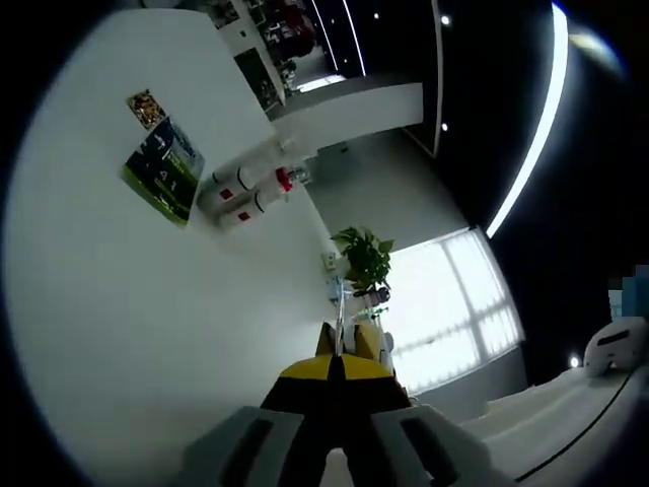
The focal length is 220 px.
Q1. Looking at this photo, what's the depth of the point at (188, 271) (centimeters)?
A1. Estimated at 21.3 cm.

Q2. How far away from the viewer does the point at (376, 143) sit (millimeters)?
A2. Depth: 3396 mm.

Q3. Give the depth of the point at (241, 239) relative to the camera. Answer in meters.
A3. I'd say 0.372 m.

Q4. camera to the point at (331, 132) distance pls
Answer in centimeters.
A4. The camera is 251.4 cm from the point at (331, 132).

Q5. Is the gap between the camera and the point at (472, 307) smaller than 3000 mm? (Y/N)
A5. Y

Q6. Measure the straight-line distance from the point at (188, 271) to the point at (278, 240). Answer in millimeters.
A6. That's roughly 354 mm.

